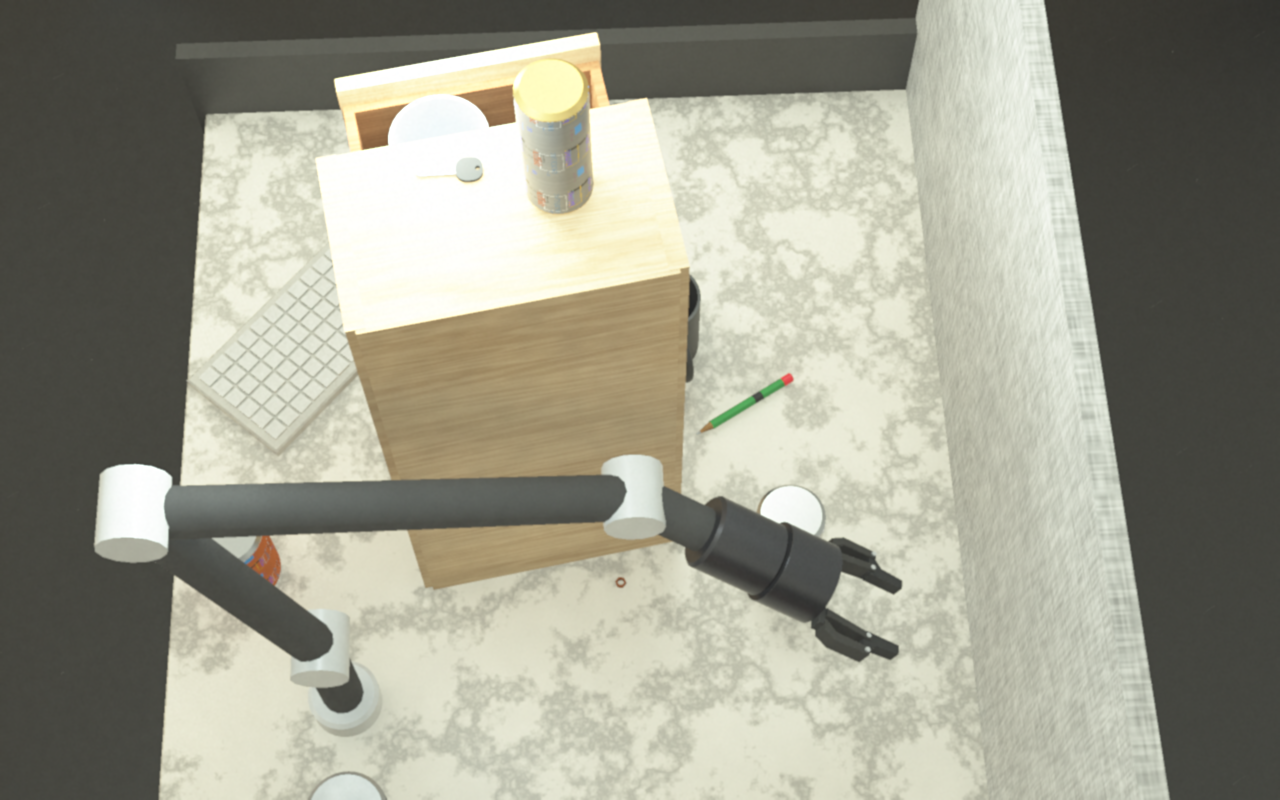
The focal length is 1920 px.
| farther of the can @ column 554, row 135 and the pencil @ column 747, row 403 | the pencil |
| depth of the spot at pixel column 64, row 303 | 2.85 m |
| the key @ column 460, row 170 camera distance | 1.47 m |
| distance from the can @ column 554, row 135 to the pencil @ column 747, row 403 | 0.69 m |
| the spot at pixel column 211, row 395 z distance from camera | 1.99 m |
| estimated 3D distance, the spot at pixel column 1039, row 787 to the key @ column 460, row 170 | 0.70 m |
